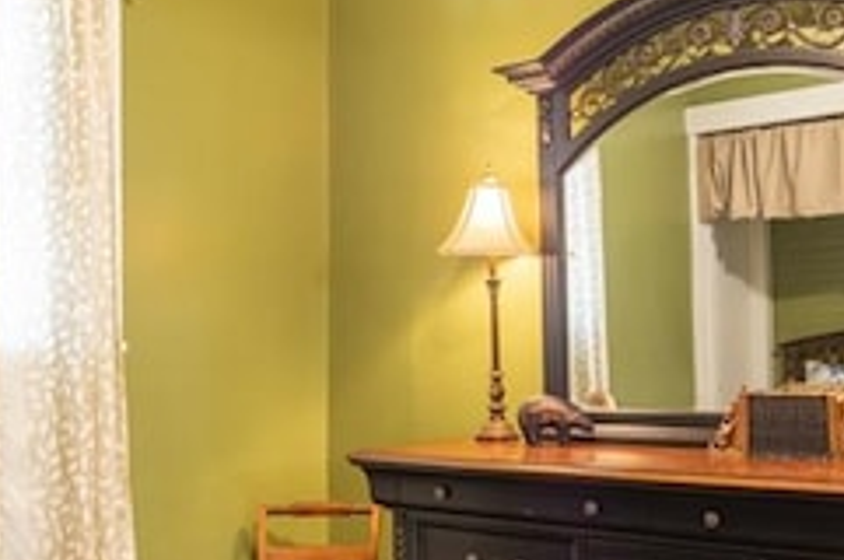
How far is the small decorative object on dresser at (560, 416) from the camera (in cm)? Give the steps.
Edges: (517, 424), (594, 423)
Actual size ≈ 19.5 cm
Size in pixels = √((594 - 517)² + (424 - 423)²) = 77 px
Focal length ≈ 1110 px
Distance = focal length · actual size / size in pixels = 1110 · 19.5 / 77 = 281.1 cm
